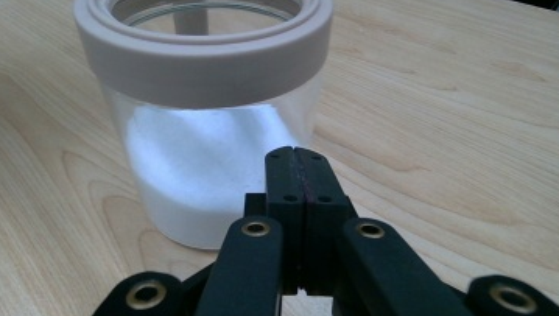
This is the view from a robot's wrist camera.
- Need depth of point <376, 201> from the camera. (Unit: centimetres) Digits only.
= 16.9
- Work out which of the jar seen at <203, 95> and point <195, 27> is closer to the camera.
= jar seen at <203, 95>
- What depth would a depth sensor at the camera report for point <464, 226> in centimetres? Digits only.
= 16.2
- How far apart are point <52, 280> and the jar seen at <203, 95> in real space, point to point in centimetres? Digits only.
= 10.5
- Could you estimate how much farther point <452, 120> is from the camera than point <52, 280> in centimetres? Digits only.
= 9.4
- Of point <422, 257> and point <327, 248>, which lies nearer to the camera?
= point <327, 248>
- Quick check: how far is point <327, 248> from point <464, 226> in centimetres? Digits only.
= 11.2
